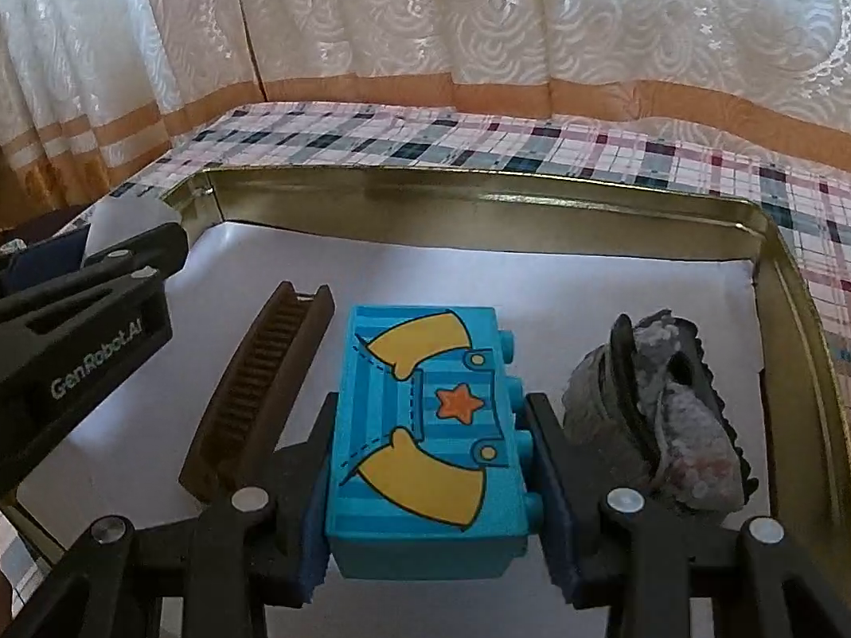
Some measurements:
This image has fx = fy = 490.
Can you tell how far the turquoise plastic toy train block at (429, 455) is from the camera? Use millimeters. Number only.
94
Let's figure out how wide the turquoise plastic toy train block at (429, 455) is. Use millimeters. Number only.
42
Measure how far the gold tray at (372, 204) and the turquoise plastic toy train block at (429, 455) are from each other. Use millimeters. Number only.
159
